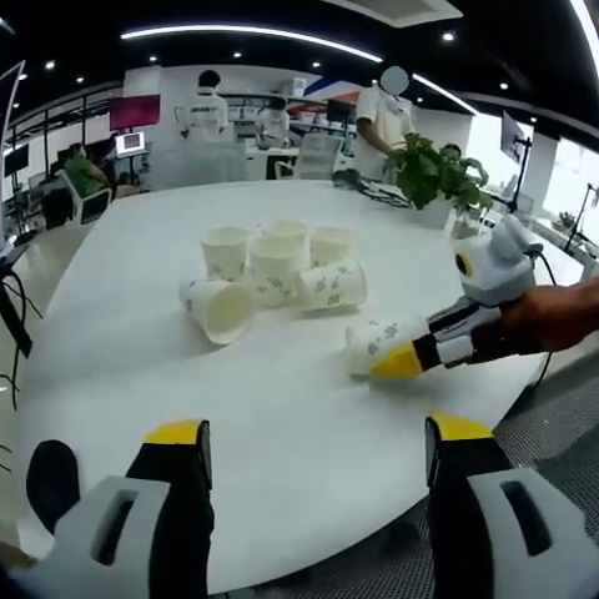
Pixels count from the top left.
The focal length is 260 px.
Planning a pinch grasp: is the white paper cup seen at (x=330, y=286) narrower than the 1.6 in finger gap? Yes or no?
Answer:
No
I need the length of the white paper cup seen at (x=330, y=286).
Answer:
3.5 in
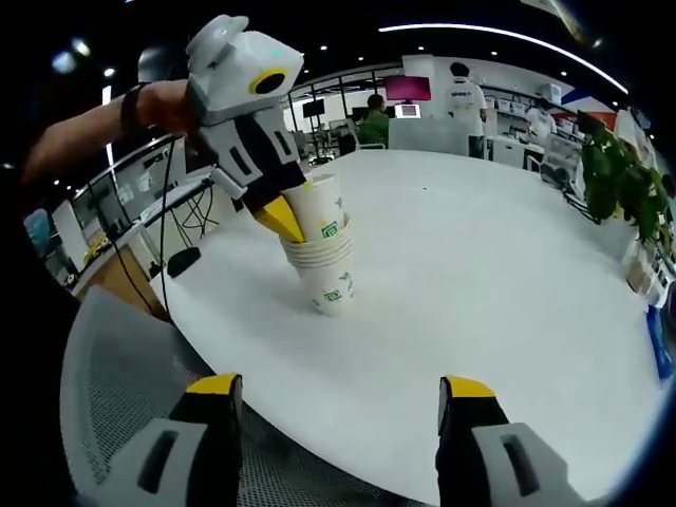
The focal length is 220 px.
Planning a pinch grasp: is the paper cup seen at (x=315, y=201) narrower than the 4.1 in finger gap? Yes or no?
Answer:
Yes
